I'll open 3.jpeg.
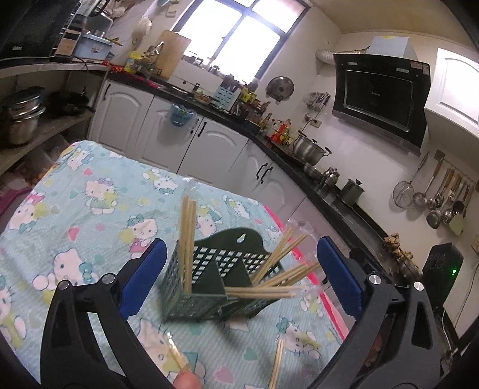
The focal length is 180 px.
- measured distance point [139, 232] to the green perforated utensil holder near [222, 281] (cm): 21
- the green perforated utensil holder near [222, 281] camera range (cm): 22
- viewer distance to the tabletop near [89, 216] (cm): 28
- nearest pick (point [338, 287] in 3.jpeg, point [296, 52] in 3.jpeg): point [338, 287] in 3.jpeg
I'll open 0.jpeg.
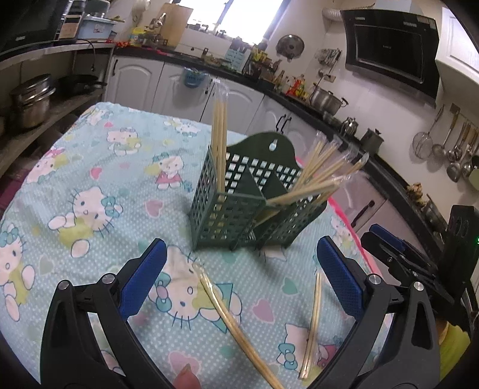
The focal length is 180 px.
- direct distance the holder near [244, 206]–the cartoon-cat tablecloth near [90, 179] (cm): 26
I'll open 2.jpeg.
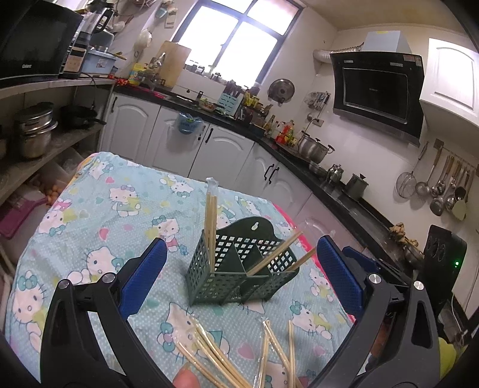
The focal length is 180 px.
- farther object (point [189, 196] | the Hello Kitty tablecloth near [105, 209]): point [189, 196]
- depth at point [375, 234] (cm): 56
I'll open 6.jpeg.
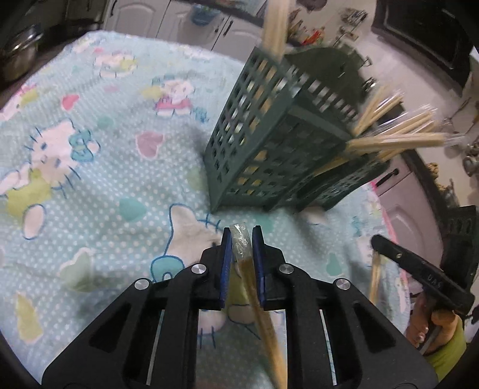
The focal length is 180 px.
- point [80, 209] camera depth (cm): 10
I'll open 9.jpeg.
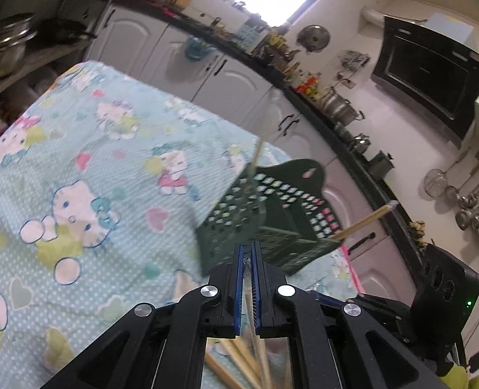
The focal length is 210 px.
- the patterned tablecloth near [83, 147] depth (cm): 23
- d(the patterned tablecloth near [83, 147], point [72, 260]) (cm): 17
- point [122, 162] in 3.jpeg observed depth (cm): 48
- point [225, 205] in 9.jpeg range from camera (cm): 24
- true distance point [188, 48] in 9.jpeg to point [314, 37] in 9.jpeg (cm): 126
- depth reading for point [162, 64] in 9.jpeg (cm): 107
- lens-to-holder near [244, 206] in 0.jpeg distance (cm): 21
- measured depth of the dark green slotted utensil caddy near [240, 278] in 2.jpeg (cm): 26
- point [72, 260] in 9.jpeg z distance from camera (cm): 15
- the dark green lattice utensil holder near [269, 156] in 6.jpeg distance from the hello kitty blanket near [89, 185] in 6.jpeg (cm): 14
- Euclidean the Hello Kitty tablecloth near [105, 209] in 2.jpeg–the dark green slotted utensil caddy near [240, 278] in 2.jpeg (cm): 33
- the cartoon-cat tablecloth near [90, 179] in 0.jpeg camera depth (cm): 23
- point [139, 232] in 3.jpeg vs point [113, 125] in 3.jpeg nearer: point [139, 232] in 3.jpeg
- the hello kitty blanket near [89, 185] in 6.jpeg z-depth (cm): 11
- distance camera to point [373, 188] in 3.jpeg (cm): 99
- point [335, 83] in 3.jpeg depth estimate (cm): 153
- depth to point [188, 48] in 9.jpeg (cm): 98
